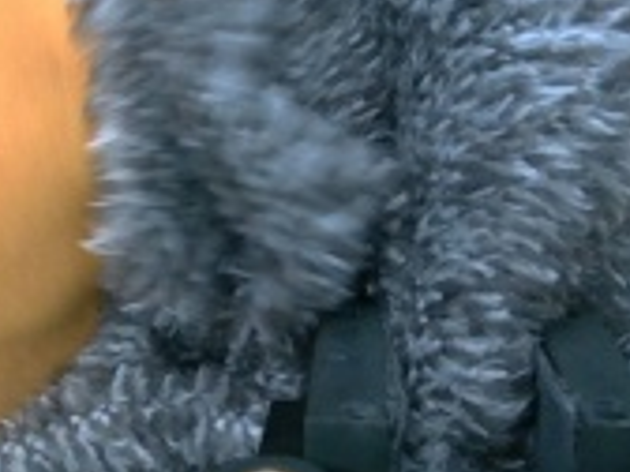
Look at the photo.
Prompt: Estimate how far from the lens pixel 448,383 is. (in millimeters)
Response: 87 mm

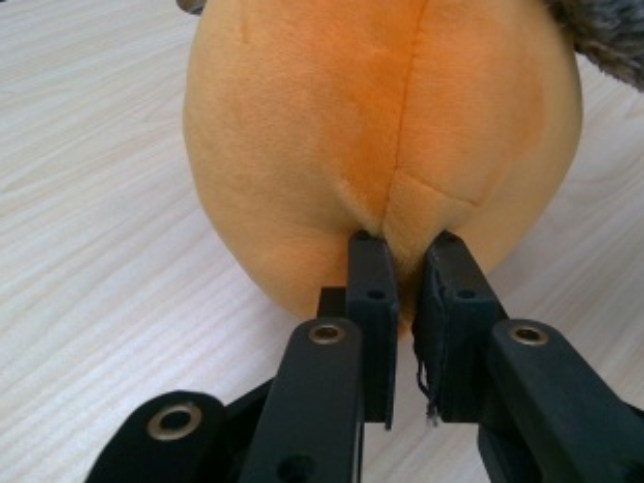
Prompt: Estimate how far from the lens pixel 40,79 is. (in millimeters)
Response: 273 mm

